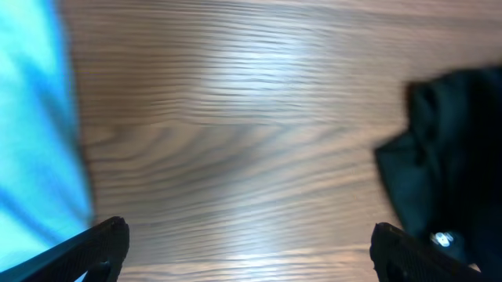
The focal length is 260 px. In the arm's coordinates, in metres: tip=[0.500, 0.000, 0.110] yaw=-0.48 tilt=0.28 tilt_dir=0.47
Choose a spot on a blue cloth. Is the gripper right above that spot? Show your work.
Blue cloth: pixel (45, 206)
Going straight down, the gripper lands at: (226, 151)
Gap right in the picture ~ -0.131 m
Gap up in the picture ~ -0.033 m
Picture right, in the arm's axes = (cos(yaw), sin(yaw)) = (cos(-0.48), sin(-0.48)) = (0.887, -0.462)
Picture up, in the arm's axes = (-sin(yaw), cos(yaw)) = (0.462, 0.887)
Move = gap right * picture right + gap up * picture up = -0.131 * (0.887, -0.462) + (-0.033) * (0.462, 0.887) = (-0.131, 0.031) m
Target = tip + move = (0.500, 0.000) + (-0.131, 0.031) = (0.369, 0.031) m
Length of the move = sqrt((-0.131)**2 + 0.031**2) = 0.135 m
Lined up (within 0.02 m)? 0.135 >= 0.02, so no
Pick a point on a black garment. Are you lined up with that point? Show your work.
Black garment: pixel (440, 163)
Going straight down, the gripper lands at: (226, 151)
Gap right in the picture ~ 0.185 m
Gap up in the picture ~ -0.013 m
Picture right, in the arm's axes = (cos(yaw), sin(yaw)) = (cos(-0.48), sin(-0.48)) = (0.887, -0.462)
Picture up, in the arm's axes = (-sin(yaw), cos(yaw)) = (0.462, 0.887)
Move = gap right * picture right + gap up * picture up = 0.185 * (0.887, -0.462) + (-0.013) * (0.462, 0.887) = (0.158, -0.097) m
Target = tip + move = (0.500, 0.000) + (0.158, -0.097) = (0.658, -0.097) m
Length of the move = sqrt(0.158**2 + (-0.097)**2) = 0.185 m
Lined up (within 0.02 m)? 0.185 >= 0.02, so no
